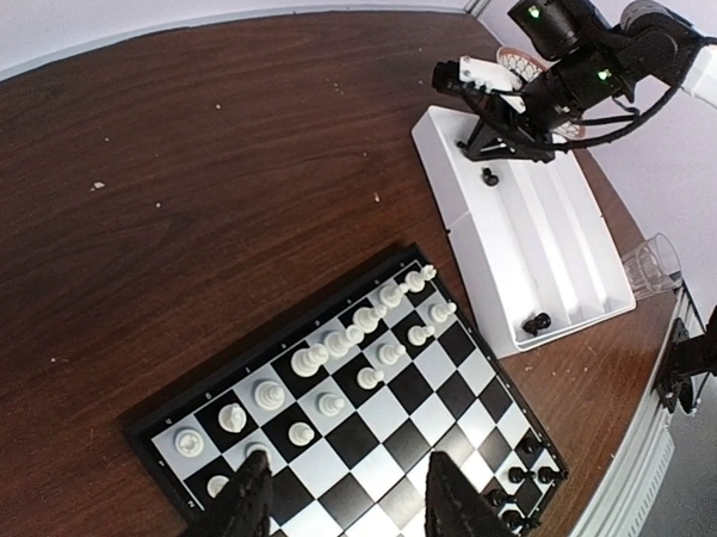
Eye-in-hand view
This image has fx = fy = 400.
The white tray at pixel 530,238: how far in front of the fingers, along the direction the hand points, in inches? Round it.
About 13 in
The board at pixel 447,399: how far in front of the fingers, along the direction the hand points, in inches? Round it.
About 7 in
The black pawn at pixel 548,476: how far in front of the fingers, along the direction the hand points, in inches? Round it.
About 5 in
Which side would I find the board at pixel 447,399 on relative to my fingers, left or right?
Right
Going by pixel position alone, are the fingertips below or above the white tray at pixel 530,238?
Below
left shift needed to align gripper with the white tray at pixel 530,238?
No
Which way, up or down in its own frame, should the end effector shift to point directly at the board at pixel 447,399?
Down
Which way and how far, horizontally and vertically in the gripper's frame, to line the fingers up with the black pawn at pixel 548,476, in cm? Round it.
19 cm to the right, 22 cm down
